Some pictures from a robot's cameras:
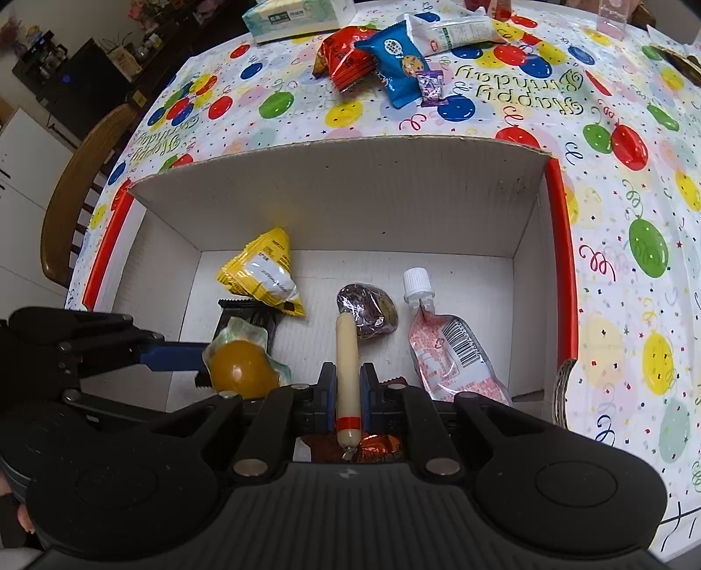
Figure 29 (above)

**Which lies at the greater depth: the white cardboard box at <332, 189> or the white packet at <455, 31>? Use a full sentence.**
Between the white cardboard box at <332, 189> and the white packet at <455, 31>, the object deeper in the scene is the white packet.

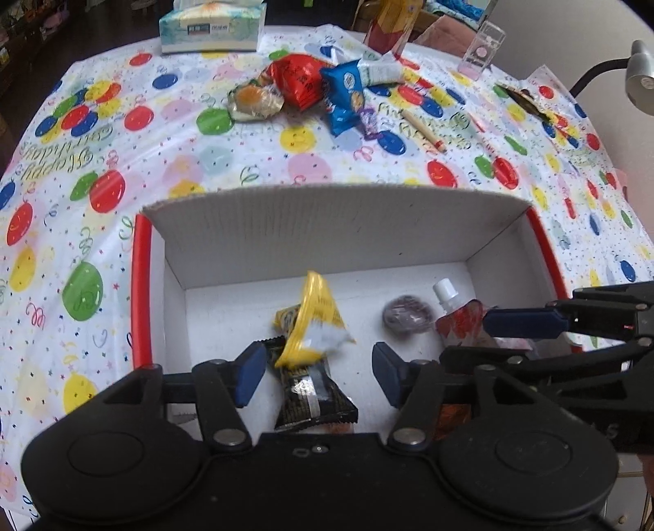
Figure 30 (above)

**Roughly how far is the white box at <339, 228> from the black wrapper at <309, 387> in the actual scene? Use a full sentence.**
As the crow flies, the white box at <339, 228> to the black wrapper at <309, 387> is 4.0 inches.

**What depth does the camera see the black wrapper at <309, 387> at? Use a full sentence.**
From where the picture was taken, the black wrapper at <309, 387> is about 6.8 inches away.

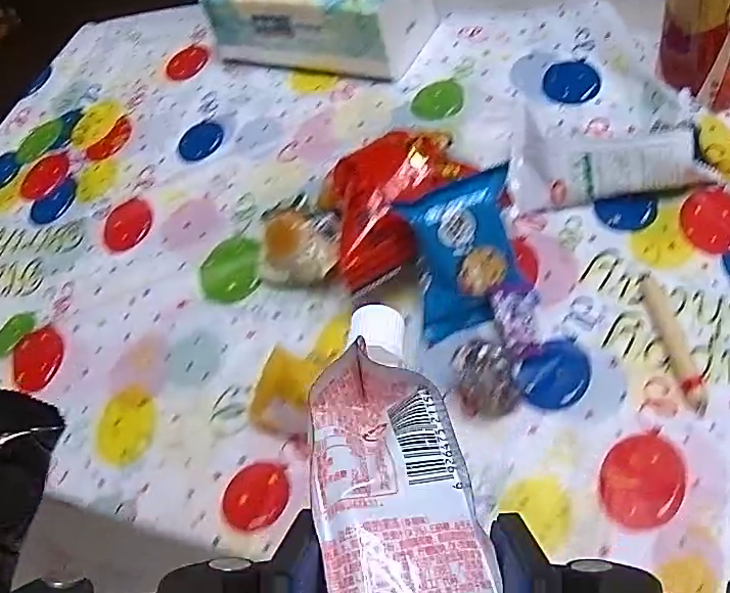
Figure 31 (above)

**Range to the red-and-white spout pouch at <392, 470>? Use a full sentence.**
The estimated depth of the red-and-white spout pouch at <392, 470> from the camera is 5.4 inches.

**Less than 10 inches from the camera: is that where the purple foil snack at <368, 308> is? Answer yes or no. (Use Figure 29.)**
yes

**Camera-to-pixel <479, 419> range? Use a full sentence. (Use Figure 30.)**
The distance from the camera to pixel <479, 419> comes out to 2.4 inches.

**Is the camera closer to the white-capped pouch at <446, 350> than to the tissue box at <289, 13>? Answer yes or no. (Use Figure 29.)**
yes

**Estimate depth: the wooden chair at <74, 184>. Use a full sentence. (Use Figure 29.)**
Measured from the camera, the wooden chair at <74, 184> is 19.1 inches away.

